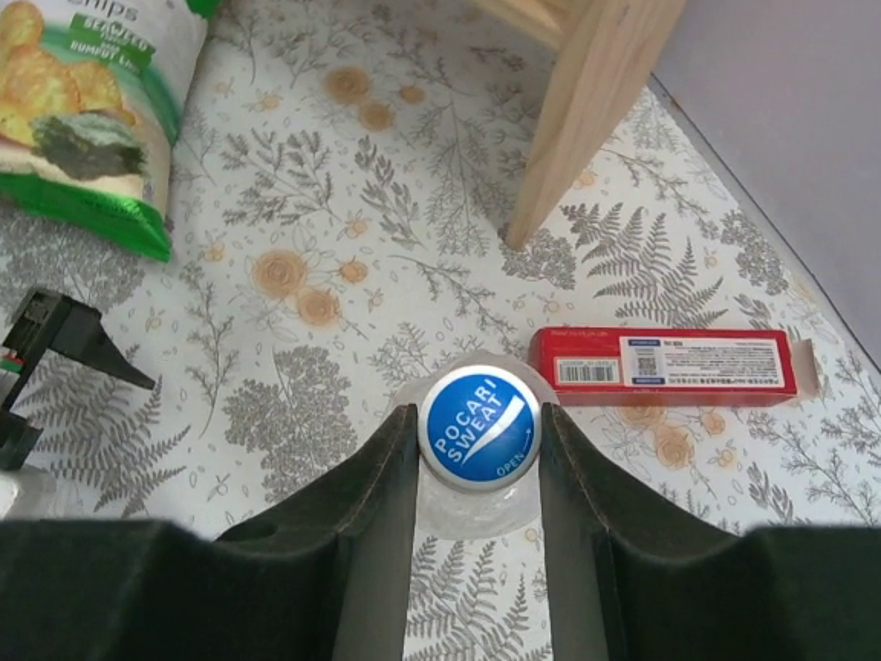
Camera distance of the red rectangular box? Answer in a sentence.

From the lens, the red rectangular box is about 41.3 cm away.

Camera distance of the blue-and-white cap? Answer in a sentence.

From the lens, the blue-and-white cap is about 13.8 cm away.

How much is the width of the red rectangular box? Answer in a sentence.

The red rectangular box is roughly 5.3 cm across.

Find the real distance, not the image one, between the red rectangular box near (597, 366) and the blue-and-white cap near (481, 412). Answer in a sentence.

The distance of the red rectangular box near (597, 366) from the blue-and-white cap near (481, 412) is about 28.5 cm.

